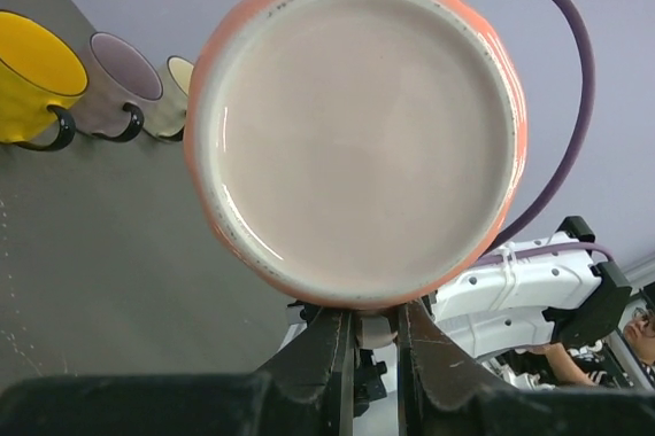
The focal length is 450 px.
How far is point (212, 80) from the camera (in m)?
0.096
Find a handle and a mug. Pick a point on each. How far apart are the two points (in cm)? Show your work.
Handle: at (133, 129), depth: about 48.9 cm
Mug: at (126, 88), depth: about 48.1 cm
Gap in the image plane: about 4.2 cm
Depth gap = 48.9 - 48.1 = 0.8 cm
Total distance = sqrt(gap in the image plane^2 + depth gap^2) = sqrt(4.2^2 + 0.8^2) = 4.3 cm
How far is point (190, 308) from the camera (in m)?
0.512
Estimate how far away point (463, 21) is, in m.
0.096
